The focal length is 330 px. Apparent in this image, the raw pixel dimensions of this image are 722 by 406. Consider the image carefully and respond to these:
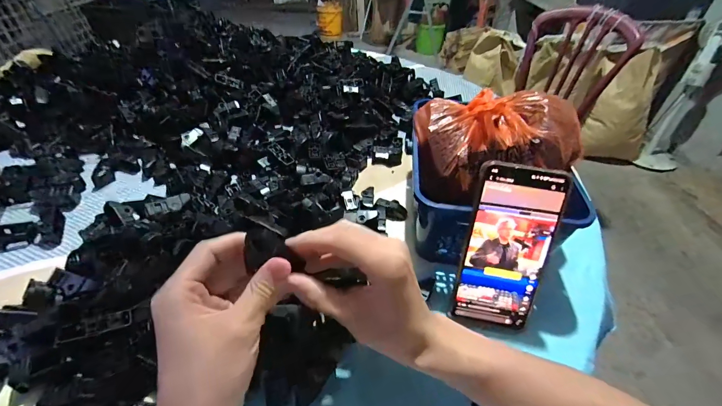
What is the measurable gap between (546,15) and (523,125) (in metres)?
1.37

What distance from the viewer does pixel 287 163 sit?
482 mm

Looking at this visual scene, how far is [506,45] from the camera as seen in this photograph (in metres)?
1.88

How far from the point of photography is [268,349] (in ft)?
0.94

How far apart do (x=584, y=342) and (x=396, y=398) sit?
20.8cm

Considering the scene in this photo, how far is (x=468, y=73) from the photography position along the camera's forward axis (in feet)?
6.89

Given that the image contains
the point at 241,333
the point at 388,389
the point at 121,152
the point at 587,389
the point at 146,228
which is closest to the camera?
the point at 241,333

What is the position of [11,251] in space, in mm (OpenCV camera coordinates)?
(-393, 54, 376)

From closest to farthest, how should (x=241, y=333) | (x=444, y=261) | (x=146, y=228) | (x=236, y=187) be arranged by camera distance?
(x=241, y=333), (x=146, y=228), (x=444, y=261), (x=236, y=187)

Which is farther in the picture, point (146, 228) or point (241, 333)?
point (146, 228)

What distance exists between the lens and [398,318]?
0.23 meters

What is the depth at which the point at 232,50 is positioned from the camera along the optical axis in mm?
648

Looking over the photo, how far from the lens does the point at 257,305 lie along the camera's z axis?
21.6 centimetres

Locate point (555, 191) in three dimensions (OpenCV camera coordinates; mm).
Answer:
(170, -10, 294)

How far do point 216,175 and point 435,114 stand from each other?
12.11 inches

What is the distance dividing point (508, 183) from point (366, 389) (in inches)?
8.58

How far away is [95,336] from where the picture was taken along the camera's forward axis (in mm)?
264

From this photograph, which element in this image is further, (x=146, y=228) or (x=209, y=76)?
(x=209, y=76)

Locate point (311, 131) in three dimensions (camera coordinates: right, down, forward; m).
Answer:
(-0.083, -0.120, 0.562)

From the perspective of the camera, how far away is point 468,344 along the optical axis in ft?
0.84

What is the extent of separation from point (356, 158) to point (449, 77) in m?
0.53

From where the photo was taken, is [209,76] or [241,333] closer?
[241,333]

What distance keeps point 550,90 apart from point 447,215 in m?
1.56
